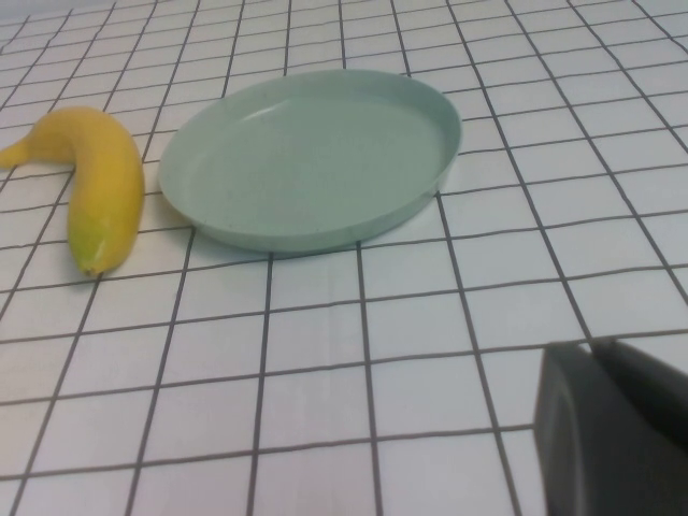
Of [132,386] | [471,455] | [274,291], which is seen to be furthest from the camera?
[274,291]

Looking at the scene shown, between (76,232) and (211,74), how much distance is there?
220 mm

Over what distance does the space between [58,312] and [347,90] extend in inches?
9.13

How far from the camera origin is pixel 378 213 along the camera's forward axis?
0.343m

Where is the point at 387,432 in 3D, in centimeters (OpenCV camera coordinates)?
(2.0, 6.5, 25.1)

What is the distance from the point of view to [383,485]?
23.5cm

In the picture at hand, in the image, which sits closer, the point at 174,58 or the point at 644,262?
the point at 644,262

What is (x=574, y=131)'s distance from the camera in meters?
0.381

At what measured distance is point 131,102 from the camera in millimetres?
486

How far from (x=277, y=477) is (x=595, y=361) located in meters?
0.165

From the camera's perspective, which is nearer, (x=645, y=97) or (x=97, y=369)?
(x=97, y=369)

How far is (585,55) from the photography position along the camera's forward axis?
1.458 ft

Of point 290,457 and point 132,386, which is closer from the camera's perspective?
point 290,457

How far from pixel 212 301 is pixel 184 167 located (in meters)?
0.114

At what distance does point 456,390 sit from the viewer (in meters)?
0.260

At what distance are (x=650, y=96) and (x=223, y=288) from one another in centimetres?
28.3

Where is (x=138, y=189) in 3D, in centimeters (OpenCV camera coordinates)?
(-11.1, -4.3, 36.7)

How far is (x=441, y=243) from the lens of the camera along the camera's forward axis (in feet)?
1.070

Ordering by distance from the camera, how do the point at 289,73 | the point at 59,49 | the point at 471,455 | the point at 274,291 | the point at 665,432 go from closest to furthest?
the point at 665,432 → the point at 471,455 → the point at 274,291 → the point at 289,73 → the point at 59,49

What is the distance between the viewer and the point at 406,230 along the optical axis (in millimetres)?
336

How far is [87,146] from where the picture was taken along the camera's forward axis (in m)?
0.376

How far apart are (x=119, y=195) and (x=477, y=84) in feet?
0.800

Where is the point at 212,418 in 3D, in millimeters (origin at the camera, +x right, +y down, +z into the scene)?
(-51, 63, 267)
